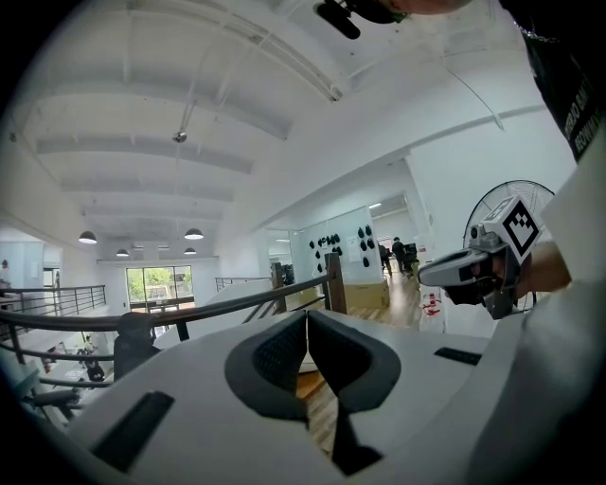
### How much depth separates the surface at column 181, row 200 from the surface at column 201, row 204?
1.9 ft

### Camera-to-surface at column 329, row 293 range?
5.6 ft

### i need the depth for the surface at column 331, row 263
5.9 ft

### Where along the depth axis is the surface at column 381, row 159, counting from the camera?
4.4 ft

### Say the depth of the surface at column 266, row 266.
12.3 ft

